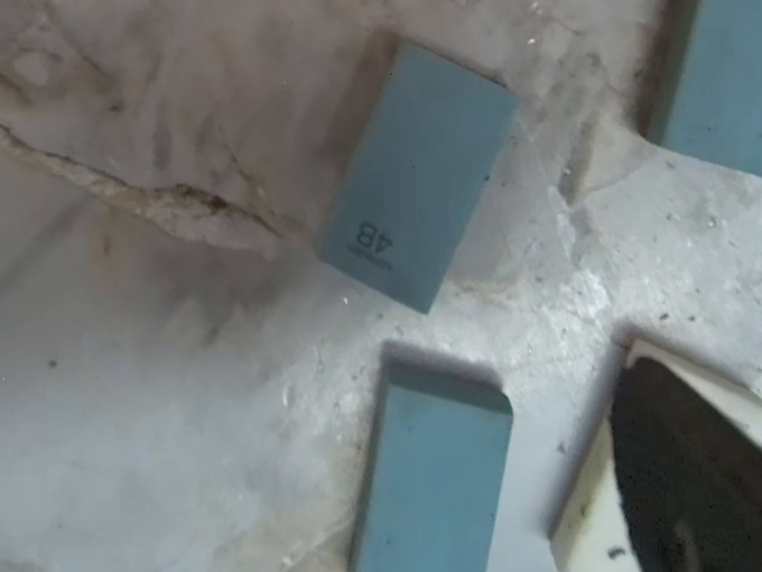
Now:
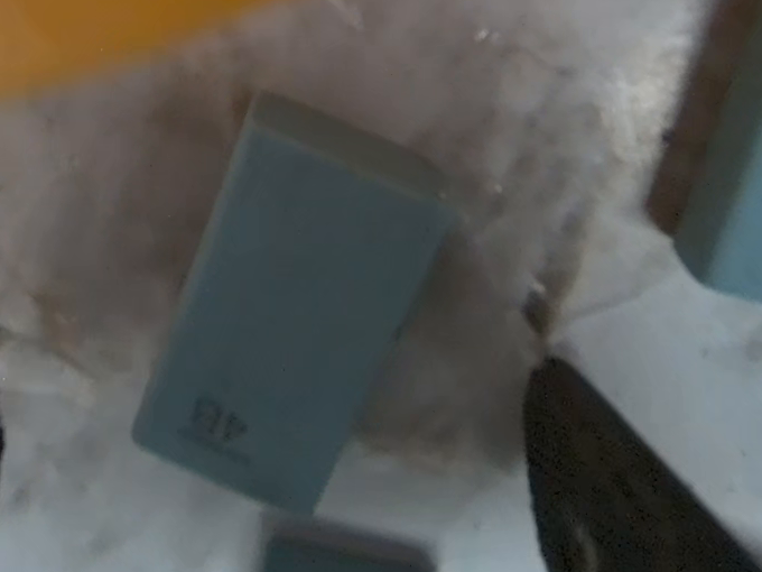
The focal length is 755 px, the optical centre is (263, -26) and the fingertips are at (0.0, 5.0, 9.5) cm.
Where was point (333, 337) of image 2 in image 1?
[448, 181]
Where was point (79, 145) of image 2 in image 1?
[288, 70]
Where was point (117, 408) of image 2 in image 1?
[292, 259]
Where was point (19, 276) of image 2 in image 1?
[237, 160]
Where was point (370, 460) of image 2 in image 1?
[460, 298]
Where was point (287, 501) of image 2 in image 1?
[414, 299]
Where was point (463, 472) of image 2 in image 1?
[521, 307]
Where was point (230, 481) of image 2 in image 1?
[377, 285]
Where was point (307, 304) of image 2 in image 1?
[433, 158]
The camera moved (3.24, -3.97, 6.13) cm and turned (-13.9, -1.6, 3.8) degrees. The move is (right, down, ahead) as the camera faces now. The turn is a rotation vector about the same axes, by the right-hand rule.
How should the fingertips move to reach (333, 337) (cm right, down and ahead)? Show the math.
Same point in image 1: (448, 181)
Lens distortion: small
Corrected for the turn = (448, 181) rotated by (13.9, 1.6, -3.8) degrees = (471, -19)
Parallax in y = -19 − 337 = -356 px
Pixels from centre = -19 − (-26) = 7 px
Depth = (focal length × move down − pixels from centre × move ahead) / parallax = (755 × (-3.97) − 7 × 6.13) / (-356) = (-2997.35 − 42.91) / (-356) = -3040.26 / (-356) = 8.5 cm
Right of the camera ≈ 0.8 cm
Down from the camera ≈ 3.8 cm
Offset = (right, down, depth) − fingertips = (0.8, 3.8, 8.5) − (0.0, 5.0, 9.5) = (0.8, -1.2, -1.0) cm
Would the fingertips close on that exact spot? maybe
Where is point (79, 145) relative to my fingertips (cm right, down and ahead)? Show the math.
Same point in image 1: (288, 70)
Lens distortion: small
Corrected for the turn = (288, 70) rotated by (13.9, 1.6, -3.8) degrees = (309, -117)
Parallax in y = -117 − 145 = -262 px
Pixels from centre = -117 − (-26) = -91 px
Depth = (focal length × move down − pixels from centre × move ahead) / parallax = (755 × (-3.97) − (-91) × 6.13) / (-262) = (-2997.35 − (-557.83)) / (-262) = -2439.52 / (-262) = 9.3 cm
Right of the camera = (x − centre x) × depth / focal length = (79 − 263) × 9.3 / 755 = -2.3 cm
Down from the camera = (y − centre y) × depth / focal length = (145 − (-26)) × 9.3 / 755 = 2.1 cm
Offset = (right, down, depth) − fingertips = (-2.3, 2.1, 9.3) − (0.0, 5.0, 9.5) = (-2.3, -2.9, -0.2) cm
Would the fingertips close on that exact spot? no
